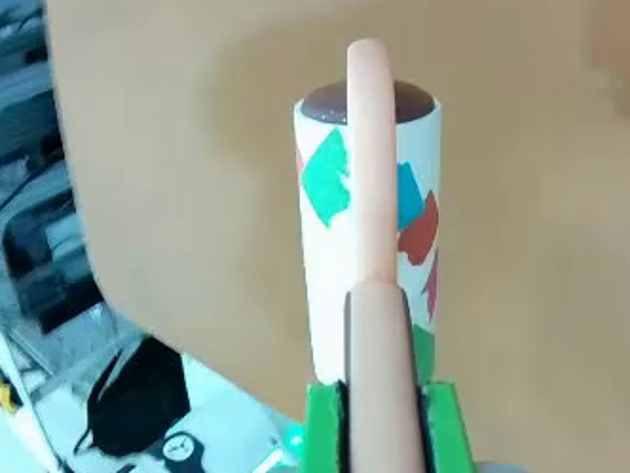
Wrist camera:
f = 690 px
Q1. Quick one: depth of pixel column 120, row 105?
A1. about 0.622 metres

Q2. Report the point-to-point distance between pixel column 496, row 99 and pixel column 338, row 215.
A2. about 0.204 metres

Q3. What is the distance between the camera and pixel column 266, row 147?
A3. about 0.502 metres

